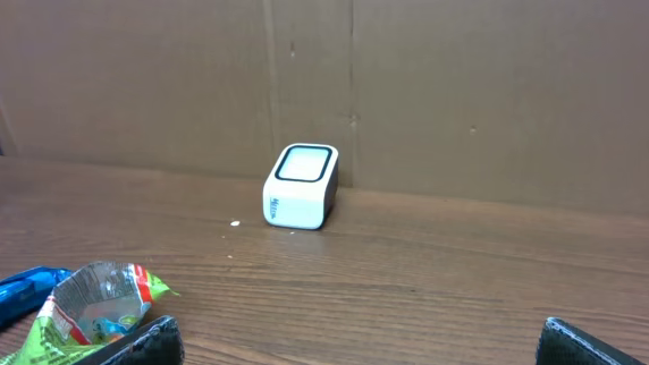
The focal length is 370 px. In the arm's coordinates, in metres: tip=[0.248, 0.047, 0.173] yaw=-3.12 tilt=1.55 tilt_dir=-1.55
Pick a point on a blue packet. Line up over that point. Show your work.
Blue packet: at (24, 289)
Spot straight below the gripper: below the picture
Error right in the picture ≈ -0.323 m
Error up in the picture ≈ 0.206 m
Picture right, in the arm's axes = (cos(yaw), sin(yaw)) = (cos(-3.12), sin(-3.12)) = (-1.000, -0.022)
Picture up, in the arm's axes = (-sin(yaw), cos(yaw)) = (0.022, -1.000)
Move = error right × picture right + error up × picture up = -0.323 × (-1.000, -0.022) + 0.206 × (0.022, -1.000) = (0.328, -0.199) m
Goal = tip + move = (0.248, 0.047) + (0.328, -0.199) = (0.576, -0.152) m
Distance to move = √(0.328² + (-0.199)²) = 0.384 m
Lined up to begin with (within 0.02 m)? 0.384 ≥ 0.02, so no
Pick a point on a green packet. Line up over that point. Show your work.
Green packet: at (97, 305)
Spot straight below the gripper: below the picture
Error right in the picture ≈ -0.221 m
Error up in the picture ≈ 0.167 m
Picture right, in the arm's axes = (cos(yaw), sin(yaw)) = (cos(-3.12), sin(-3.12)) = (-1.000, -0.022)
Picture up, in the arm's axes = (-sin(yaw), cos(yaw)) = (0.022, -1.000)
Move = error right × picture right + error up × picture up = -0.221 × (-1.000, -0.022) + 0.167 × (0.022, -1.000) = (0.225, -0.162) m
Goal = tip + move = (0.248, 0.047) + (0.225, -0.162) = (0.473, -0.115) m
Distance to move = √(0.225² + (-0.162)²) = 0.277 m
Lined up to begin with (within 0.02 m)? 0.277 ≥ 0.02, so no
